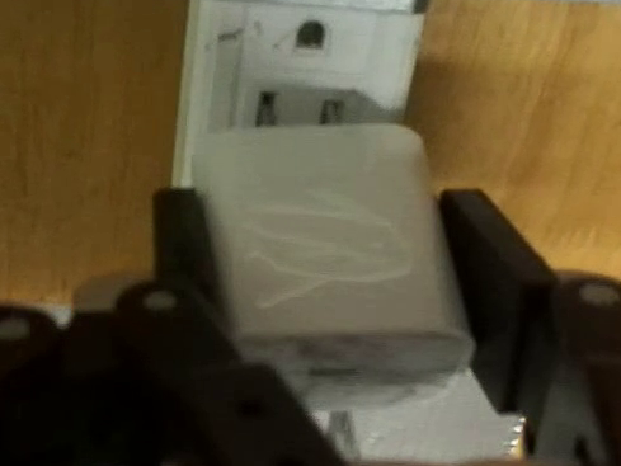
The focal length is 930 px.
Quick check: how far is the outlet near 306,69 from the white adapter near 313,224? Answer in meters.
0.037 meters
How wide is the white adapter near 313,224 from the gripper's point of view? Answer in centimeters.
3.9 centimeters
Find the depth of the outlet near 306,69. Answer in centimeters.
18.0 centimeters
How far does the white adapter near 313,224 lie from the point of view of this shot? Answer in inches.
6.2 inches
